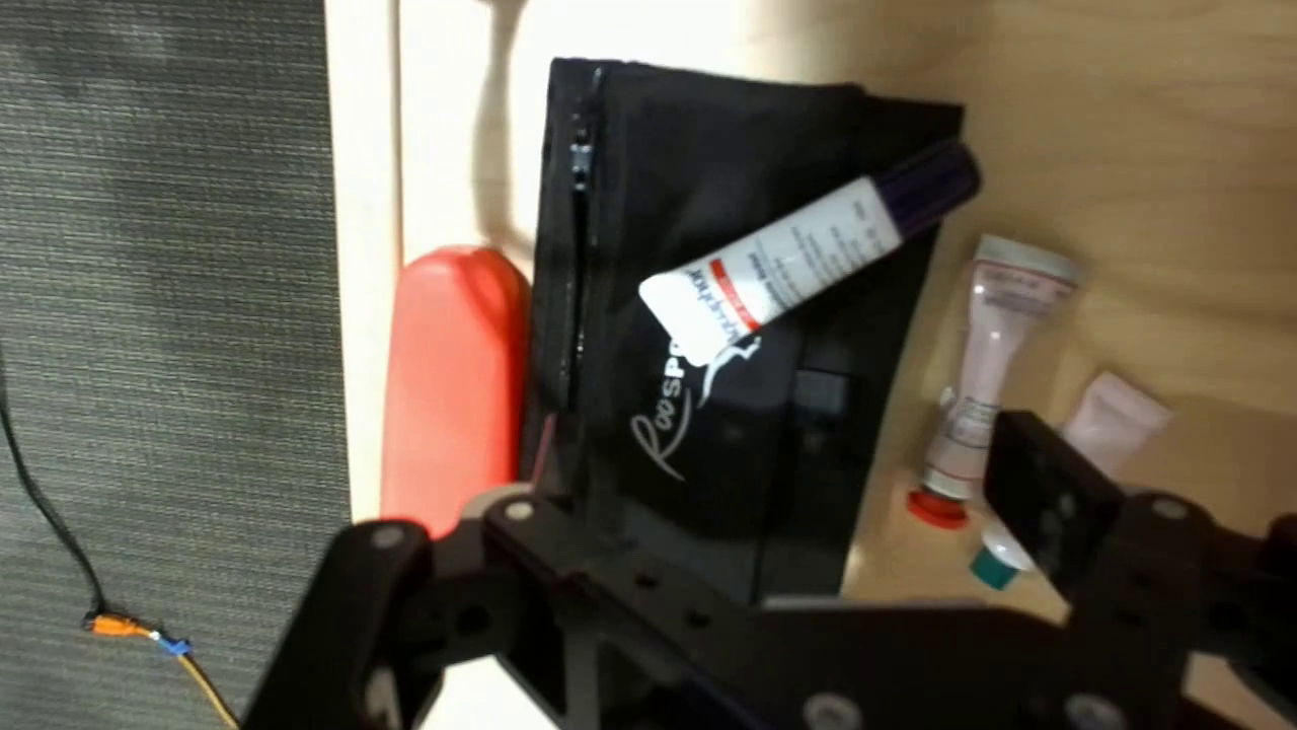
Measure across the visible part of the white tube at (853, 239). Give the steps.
Actual size ≈ 8.3 cm
Edges: (664, 330), (977, 181)
Apparent size = √((977 − 664)² + (330 − 181)²) = 347 px
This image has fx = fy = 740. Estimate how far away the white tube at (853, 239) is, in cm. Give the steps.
Depth = focal length × actual size / apparent size = 740 × 8.3 / 347 = 17.7 cm
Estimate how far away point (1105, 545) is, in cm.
9.9
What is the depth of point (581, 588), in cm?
9.1
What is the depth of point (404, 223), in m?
0.214
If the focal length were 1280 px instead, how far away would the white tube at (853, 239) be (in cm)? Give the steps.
Depth = focal length × actual size / apparent size = 1280 × 8.3 / 347 = 30.6 cm
